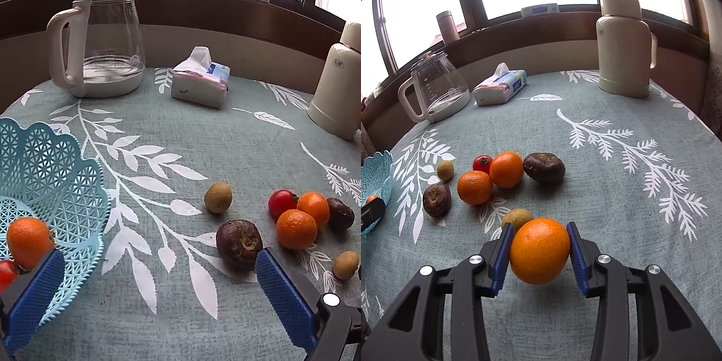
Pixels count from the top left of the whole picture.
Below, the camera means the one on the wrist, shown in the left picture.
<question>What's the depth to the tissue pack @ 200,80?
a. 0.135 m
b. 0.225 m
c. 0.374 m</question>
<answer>c. 0.374 m</answer>
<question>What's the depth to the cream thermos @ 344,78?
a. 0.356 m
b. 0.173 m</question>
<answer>a. 0.356 m</answer>
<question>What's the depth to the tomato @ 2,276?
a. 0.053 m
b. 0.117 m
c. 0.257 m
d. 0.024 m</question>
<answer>b. 0.117 m</answer>
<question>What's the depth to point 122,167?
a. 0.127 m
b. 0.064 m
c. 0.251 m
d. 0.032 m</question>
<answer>c. 0.251 m</answer>
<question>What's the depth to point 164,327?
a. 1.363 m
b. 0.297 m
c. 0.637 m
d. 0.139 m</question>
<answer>d. 0.139 m</answer>
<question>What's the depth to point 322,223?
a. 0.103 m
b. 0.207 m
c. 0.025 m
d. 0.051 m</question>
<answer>b. 0.207 m</answer>
